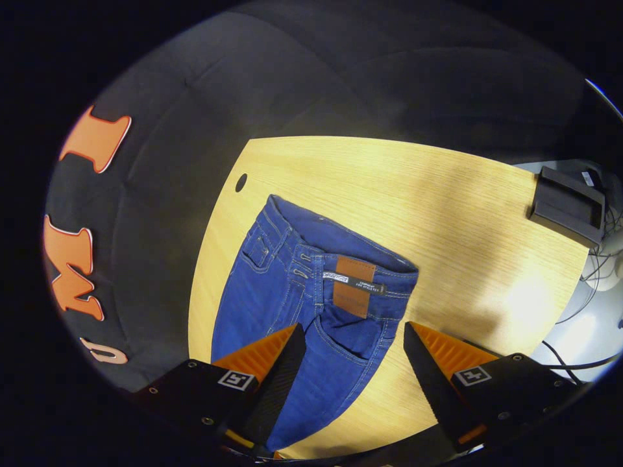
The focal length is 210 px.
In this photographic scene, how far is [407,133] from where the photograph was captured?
595 mm

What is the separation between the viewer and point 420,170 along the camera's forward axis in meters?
0.184

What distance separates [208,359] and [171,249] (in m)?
0.394

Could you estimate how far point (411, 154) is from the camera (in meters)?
0.195

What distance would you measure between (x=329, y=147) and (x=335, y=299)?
0.244 metres

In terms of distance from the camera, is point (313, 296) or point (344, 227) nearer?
point (313, 296)

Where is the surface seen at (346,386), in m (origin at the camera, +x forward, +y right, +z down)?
(0.161, 0.027, 0.185)

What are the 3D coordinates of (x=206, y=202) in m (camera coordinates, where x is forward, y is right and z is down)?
(0.554, -0.316, -0.103)

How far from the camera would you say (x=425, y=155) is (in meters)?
0.183

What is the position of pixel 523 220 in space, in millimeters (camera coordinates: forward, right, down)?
(102, 171, -14)

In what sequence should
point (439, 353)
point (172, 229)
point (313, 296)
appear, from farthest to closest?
point (172, 229)
point (313, 296)
point (439, 353)

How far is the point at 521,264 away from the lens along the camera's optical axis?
3.83 inches

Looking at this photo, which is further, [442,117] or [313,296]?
[442,117]

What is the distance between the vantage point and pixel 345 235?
0.223 metres

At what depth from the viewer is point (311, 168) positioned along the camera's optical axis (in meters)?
0.304

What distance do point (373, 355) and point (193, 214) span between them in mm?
589

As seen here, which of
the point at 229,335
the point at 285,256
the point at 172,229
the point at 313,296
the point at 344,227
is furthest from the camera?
the point at 172,229

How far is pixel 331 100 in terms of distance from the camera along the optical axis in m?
0.493

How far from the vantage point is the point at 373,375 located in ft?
0.507

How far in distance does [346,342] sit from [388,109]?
686mm

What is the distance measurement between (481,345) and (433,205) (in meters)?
0.152

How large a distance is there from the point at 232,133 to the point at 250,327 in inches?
21.71

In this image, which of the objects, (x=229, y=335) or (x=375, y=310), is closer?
(x=375, y=310)
